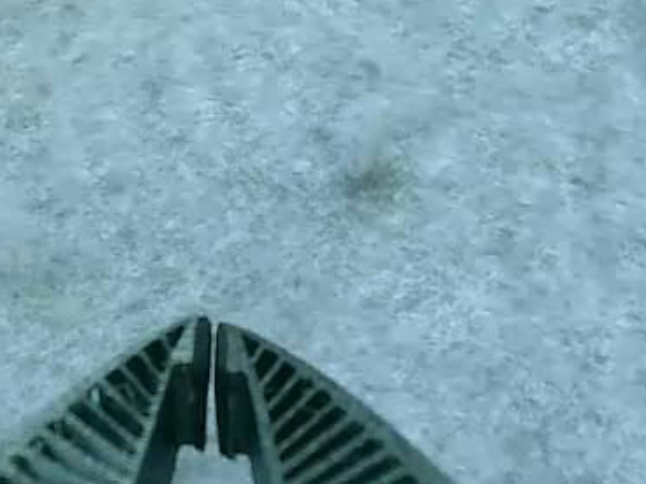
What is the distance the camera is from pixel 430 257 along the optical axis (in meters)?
0.199

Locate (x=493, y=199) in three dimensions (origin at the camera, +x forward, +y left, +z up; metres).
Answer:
(0.208, -0.044, 0.011)

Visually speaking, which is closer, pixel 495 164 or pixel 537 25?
pixel 495 164

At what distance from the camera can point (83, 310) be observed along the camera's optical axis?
0.614 feet

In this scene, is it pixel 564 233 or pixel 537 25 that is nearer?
pixel 564 233

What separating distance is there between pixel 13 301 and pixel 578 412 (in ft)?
0.435

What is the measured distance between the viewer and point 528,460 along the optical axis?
0.585 feet

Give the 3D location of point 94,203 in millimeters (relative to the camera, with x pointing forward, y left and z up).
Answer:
(201, 59, 10)

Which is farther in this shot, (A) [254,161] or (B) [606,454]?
(A) [254,161]

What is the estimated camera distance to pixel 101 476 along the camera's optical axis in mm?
92

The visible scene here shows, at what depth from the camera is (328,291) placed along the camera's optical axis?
7.63 inches

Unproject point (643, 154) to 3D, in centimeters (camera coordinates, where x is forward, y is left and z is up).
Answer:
(21.7, -8.5, 2.4)

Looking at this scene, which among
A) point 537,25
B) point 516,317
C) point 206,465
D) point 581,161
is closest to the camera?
point 206,465

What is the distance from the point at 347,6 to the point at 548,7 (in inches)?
2.37

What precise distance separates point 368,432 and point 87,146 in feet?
0.448

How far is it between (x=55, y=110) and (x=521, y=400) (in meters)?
0.142

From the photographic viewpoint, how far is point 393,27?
234 millimetres

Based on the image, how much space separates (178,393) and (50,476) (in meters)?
0.028

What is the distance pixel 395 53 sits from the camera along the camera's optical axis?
229mm

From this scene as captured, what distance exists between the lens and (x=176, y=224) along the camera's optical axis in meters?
0.199

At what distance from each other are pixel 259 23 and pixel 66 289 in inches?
3.86

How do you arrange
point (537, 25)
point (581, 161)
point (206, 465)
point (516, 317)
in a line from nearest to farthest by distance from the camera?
point (206, 465) < point (516, 317) < point (581, 161) < point (537, 25)

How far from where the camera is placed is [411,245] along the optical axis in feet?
0.659
